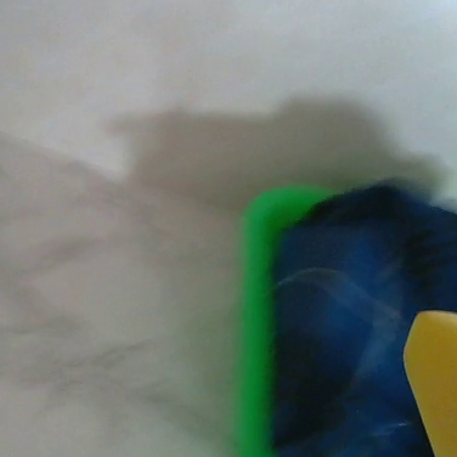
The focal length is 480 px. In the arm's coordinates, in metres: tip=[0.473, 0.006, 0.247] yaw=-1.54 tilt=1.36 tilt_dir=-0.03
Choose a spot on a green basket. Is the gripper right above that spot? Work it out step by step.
Green basket: at (278, 208)
Spot straight below the gripper: below the image
Gap right in the image ≈ 0.125 m
Gap up in the image ≈ 0.208 m
Image right, in the arm's axes = (cos(yaw), sin(yaw)) = (cos(-1.54), sin(-1.54)) = (0.031, -1.000)
Image up, in the arm's axes = (-sin(yaw), cos(yaw)) = (1.000, 0.031)
Move = gap right × image right + gap up × image up = 0.125 × (0.031, -1.000) + 0.208 × (1.000, 0.031) = (0.212, -0.119) m
New position = tip + move = (0.473, 0.006) + (0.212, -0.119) = (0.685, -0.113) m
Length of the move = √(0.212² + (-0.119)²) = 0.243 m
Lined up (within 0.02 m)? 0.243 ≥ 0.02, so no
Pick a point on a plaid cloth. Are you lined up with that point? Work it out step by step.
Plaid cloth: at (376, 257)
Spot straight below the gripper: below the image
Gap right in the image ≈ 0.169 m
Gap up in the image ≈ 0.146 m
Image right, in the arm's axes = (cos(yaw), sin(yaw)) = (cos(-1.54), sin(-1.54)) = (0.031, -1.000)
Image up, in the arm's axes = (-sin(yaw), cos(yaw)) = (1.000, 0.031)
Move = gap right × image right + gap up × image up = 0.169 × (0.031, -1.000) + 0.146 × (1.000, 0.031) = (0.151, -0.164) m
New position = tip + move = (0.473, 0.006) + (0.151, -0.164) = (0.624, -0.158) m
Length of the move = √(0.151² + (-0.164)²) = 0.223 m
Lined up (within 0.02 m)? 0.223 ≥ 0.02, so no
